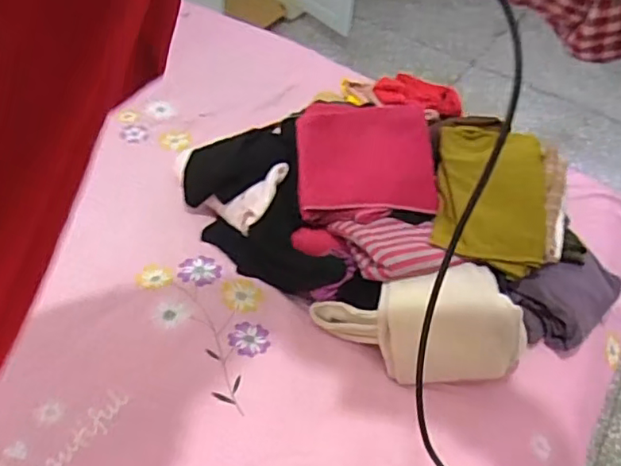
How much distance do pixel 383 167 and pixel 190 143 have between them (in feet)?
1.45

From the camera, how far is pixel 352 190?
2.982 ft

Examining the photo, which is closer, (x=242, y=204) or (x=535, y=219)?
(x=535, y=219)

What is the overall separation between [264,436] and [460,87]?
1.98m

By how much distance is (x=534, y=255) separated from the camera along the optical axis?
34.13 inches

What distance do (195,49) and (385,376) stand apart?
866 mm

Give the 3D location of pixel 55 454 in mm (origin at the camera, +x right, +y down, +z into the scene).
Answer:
(-326, 283, 739)

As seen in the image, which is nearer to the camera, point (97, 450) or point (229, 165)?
point (97, 450)

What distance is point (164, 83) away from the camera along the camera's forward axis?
1220 millimetres

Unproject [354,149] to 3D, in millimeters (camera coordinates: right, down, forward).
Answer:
(72, -136, 938)

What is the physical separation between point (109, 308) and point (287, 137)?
420 mm

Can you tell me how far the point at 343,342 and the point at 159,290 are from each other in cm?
29.8

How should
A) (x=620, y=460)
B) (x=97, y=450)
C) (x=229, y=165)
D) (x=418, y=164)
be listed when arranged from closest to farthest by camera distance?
1. (x=97, y=450)
2. (x=418, y=164)
3. (x=229, y=165)
4. (x=620, y=460)

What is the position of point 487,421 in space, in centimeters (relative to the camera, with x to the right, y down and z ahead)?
(25.4, 26.9, 82.7)

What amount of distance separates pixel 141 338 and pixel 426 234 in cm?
45.6

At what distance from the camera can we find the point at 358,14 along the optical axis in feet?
8.35

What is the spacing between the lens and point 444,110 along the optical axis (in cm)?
111.0

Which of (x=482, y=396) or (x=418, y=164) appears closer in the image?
(x=482, y=396)

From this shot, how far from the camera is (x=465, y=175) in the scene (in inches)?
37.74

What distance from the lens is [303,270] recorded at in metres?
0.92

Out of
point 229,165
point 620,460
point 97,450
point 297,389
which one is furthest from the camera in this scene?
point 620,460

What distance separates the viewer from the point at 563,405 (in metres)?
0.86

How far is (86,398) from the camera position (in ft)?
2.58
